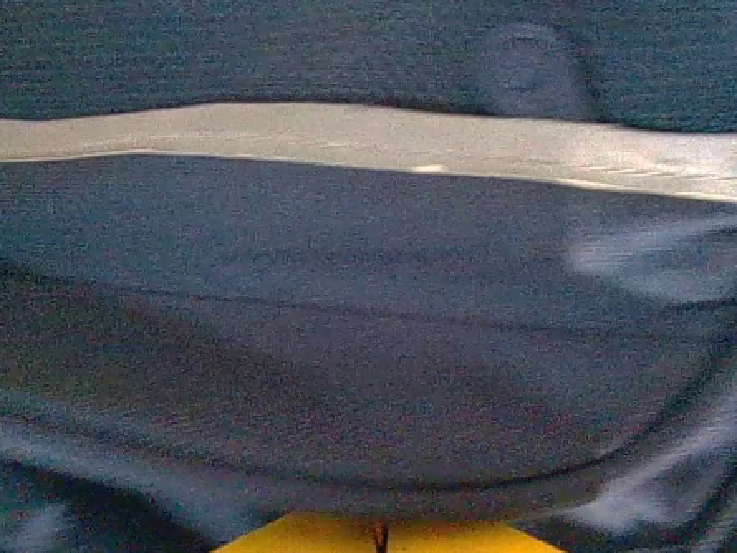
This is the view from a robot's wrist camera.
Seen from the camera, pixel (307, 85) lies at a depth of 4 in.
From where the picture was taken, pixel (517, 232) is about 4 in away.
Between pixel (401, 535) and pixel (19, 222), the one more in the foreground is pixel (401, 535).
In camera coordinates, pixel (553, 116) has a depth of 4 in.
